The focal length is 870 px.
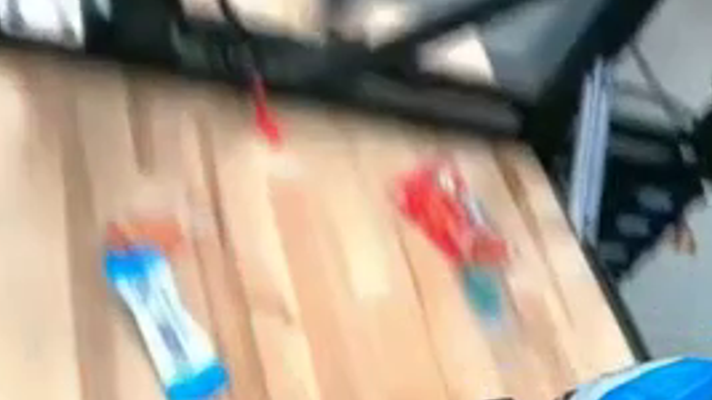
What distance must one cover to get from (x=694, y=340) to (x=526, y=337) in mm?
1801

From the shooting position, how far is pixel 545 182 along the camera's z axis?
772mm

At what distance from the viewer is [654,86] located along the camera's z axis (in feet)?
10.590

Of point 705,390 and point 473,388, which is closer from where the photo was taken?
point 705,390

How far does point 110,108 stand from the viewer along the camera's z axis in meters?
0.615

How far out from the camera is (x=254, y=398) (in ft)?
1.614

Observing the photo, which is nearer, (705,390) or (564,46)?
(705,390)

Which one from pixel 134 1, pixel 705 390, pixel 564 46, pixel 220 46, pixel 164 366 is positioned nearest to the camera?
pixel 705 390

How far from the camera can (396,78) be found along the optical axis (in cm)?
75.6

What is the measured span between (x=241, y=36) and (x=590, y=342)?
0.354 metres

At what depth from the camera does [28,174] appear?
1.789 ft

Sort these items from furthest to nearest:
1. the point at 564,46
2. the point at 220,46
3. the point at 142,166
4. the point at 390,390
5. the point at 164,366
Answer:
the point at 564,46, the point at 220,46, the point at 142,166, the point at 390,390, the point at 164,366

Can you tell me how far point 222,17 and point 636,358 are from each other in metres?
0.414

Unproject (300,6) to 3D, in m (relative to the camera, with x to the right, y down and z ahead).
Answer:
(-0.044, -0.166, 0.793)

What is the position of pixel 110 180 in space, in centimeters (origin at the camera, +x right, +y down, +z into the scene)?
(-14.8, -1.0, 56.8)

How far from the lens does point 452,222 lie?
0.661 metres

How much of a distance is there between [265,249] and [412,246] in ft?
0.382

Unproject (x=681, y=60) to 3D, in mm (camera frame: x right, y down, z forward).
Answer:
(1357, -589, 3519)

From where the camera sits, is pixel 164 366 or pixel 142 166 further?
pixel 142 166

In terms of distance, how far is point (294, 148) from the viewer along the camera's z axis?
66.2 cm

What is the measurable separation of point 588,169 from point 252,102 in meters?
0.290

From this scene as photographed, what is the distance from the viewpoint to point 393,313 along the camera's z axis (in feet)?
1.907

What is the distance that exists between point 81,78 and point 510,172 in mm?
349
